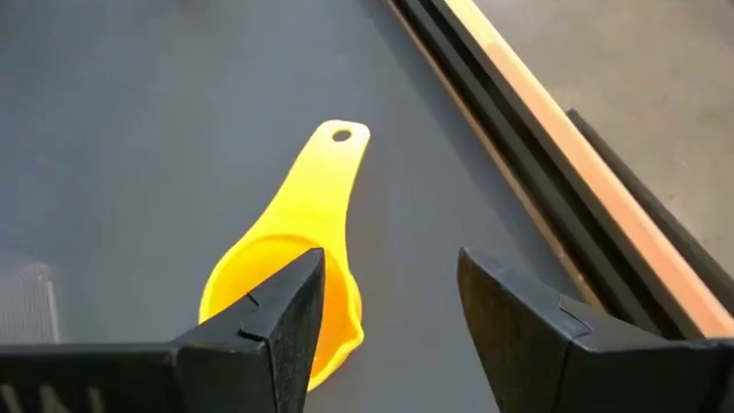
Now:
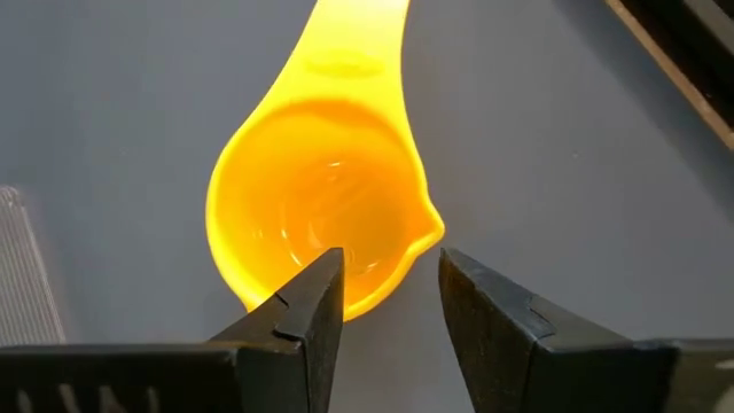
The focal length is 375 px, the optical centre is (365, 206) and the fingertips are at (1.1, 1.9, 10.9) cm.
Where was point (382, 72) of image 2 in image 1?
[332, 219]
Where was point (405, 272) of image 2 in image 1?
[338, 366]
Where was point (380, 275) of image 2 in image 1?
[320, 365]
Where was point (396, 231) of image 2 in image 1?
[332, 335]
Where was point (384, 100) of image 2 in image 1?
[332, 237]
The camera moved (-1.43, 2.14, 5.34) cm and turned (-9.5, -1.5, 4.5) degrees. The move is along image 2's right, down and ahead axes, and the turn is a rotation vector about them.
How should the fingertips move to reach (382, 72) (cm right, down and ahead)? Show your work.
In image 1: (332, 219)
Lens distortion: small
With the camera's turn undone = (332, 219) rotated by (9.5, 1.5, -4.5) degrees = (340, 159)
Shift in y = 159 - 72 = 87 px
Pixels from centre = 159 - 206 = -47 px
Depth = (focal length * move down - pixels from centre * move ahead) / shift = (375 * 2.14 - (-47) * 5.34) / 87 = (802.5 - (-250.98)) / 87 = 1053.48 / 87 = 12.1 cm
Right of the camera = (x - centre x) * depth / focal length = (382 - 365) * 12.1 / 375 = 0.5 cm
Down from the camera = (y - centre y) * depth / focal length = (72 - 206) * 12.1 / 375 = -4.3 cm
From the fingertips = (right, down, depth) - fingertips = (0.5, -4.3, 12.1) - (1.1, 1.9, 10.9) = (-0.6, -6.2, 1.2) cm
Would the fingertips close on that exact spot? no
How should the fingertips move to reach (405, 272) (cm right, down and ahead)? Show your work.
In image 1: (338, 366)
Lens distortion: small
With the camera's turn undone = (338, 366) rotated by (9.5, 1.5, -4.5) degrees = (359, 298)
Shift in x = 359 - 405 = -46 px
Pixels from centre = 359 - 365 = -6 px
Depth = (focal length * move right - pixels from centre * move ahead) / shift = (375 * (-1.43) - (-6) * 5.34) / (-46) = (-536.25 - (-32.04)) / (-46) = -504.21 / (-46) = 11.0 cm
Right of the camera = (x - centre x) * depth / focal length = (405 - 365) * 11.0 / 375 = 1.2 cm
Down from the camera = (y - centre y) * depth / focal length = (272 - 206) * 11.0 / 375 = 1.9 cm
From the fingertips = (right, down, depth) - fingertips = (1.2, 1.9, 11.0) - (1.1, 1.9, 10.9) = (0.1, 0.0, 0.1) cm
Would the fingertips close on that exact spot? yes
